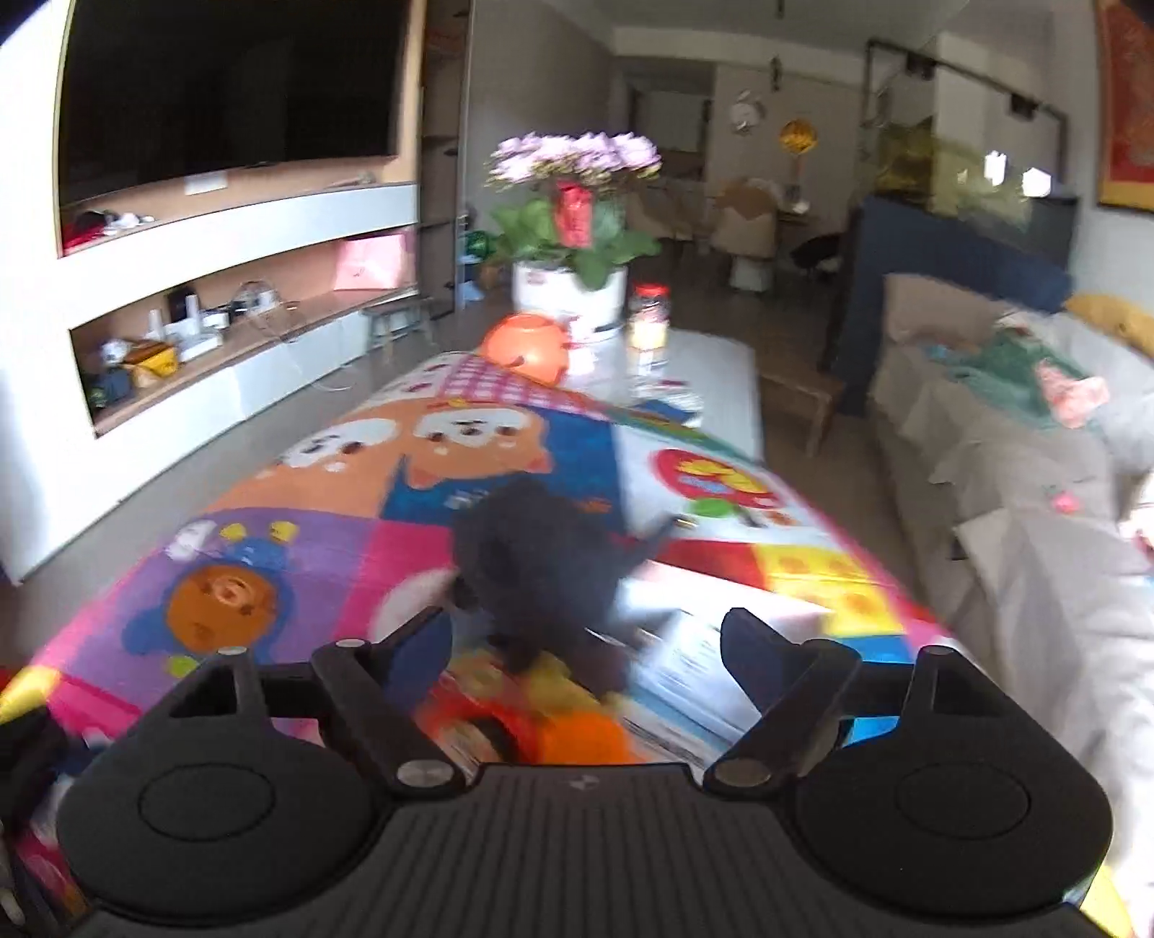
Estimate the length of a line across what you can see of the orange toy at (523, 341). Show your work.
Real span: about 13.7 cm
Edges: (492, 328), (568, 360)
Span in pixels = sqrt((568 - 492)^2 + (360 - 328)^2) = 82 px
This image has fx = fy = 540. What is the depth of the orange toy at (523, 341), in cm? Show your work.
Depth = focal length * real span / span in pixels = 540 * 13.7 / 82 = 90.2 cm
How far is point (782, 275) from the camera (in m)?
3.850
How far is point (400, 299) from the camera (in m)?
2.229
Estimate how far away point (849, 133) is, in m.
3.829
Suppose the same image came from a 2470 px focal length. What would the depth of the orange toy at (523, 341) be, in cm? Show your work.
Depth = focal length * real span / span in pixels = 2470 * 13.7 / 82 = 412.7 cm
